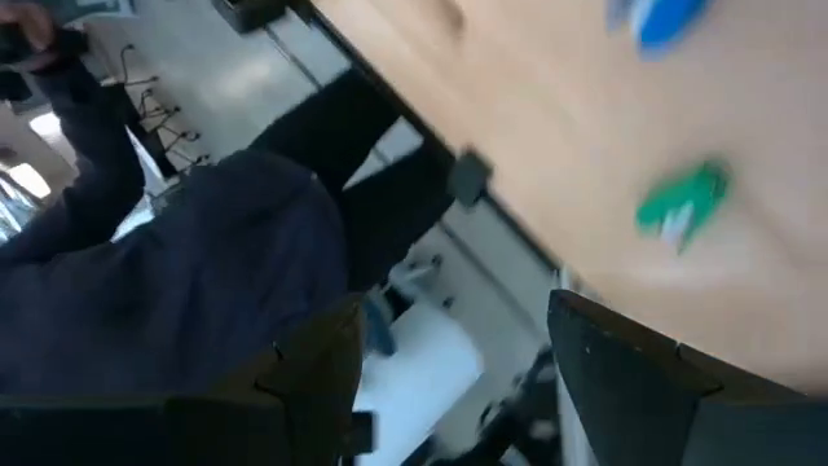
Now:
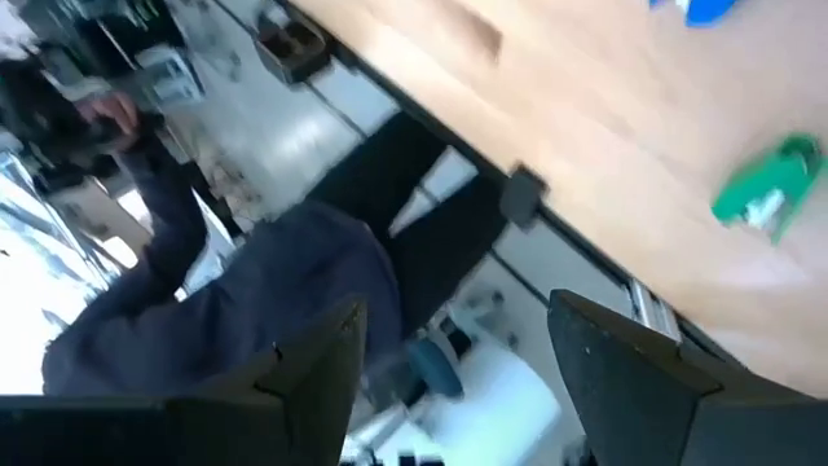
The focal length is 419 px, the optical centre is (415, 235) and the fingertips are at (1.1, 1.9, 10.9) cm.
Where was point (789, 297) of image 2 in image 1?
[687, 294]
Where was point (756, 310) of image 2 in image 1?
[661, 300]
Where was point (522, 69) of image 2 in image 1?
[484, 56]
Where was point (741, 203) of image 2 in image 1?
[660, 212]
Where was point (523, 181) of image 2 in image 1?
[471, 165]
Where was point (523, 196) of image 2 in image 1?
[470, 178]
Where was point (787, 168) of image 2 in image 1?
[699, 191]
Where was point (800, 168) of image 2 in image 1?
[708, 193]
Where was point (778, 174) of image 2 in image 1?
[692, 194]
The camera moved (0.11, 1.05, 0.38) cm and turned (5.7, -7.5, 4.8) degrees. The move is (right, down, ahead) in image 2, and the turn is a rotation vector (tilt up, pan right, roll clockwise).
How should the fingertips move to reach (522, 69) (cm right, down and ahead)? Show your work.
In image 1: (484, 56)
Lens distortion: small
Corrected for the turn = (484, 56) rotated by (-5.7, 7.5, -4.8) degrees = (525, 92)
Parallax in y = 92 - 69 = 23 px
Pixels from centre = 92 - 235 = -143 px
Depth = (focal length * move down - pixels from centre * move ahead) / parallax = (419 * 1.05 - (-143) * 0.38) / 23 = (439.95 - (-54.34)) / 23 = 494.29 / 23 = 21.5 cm
Right of the camera = (x - centre x) * depth / focal length = (522 - 415) * 21.5 / 419 = 5.5 cm
Down from the camera = (y - centre y) * depth / focal length = (69 - 235) * 21.5 / 419 = -8.5 cm
From the fingertips = (right, down, depth) - fingertips = (5.5, -8.5, 21.5) - (1.1, 1.9, 10.9) = (4.4, -10.4, 10.6) cm
Between the fingers? no
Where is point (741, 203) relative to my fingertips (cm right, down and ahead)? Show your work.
In image 1: (660, 212)
Lens distortion: small
Corrected for the turn = (660, 212) rotated by (-5.7, 7.5, -4.8) degrees = (738, 229)
Parallax in y = 229 - 203 = 26 px
Pixels from centre = 229 - 235 = -6 px
Depth = (focal length * move down - pixels from centre * move ahead) / parallax = (419 * 1.05 - (-6) * 0.38) / 26 = (439.95 - (-2.28)) / 26 = 442.23 / 26 = 17.0 cm
Right of the camera ≈ 13.4 cm
Down from the camera ≈ -1.3 cm
From the fingertips = (right, down, depth) - fingertips = (13.4, -1.3, 17.0) - (1.1, 1.9, 10.9) = (12.3, -3.2, 6.1) cm
Between the fingers? no
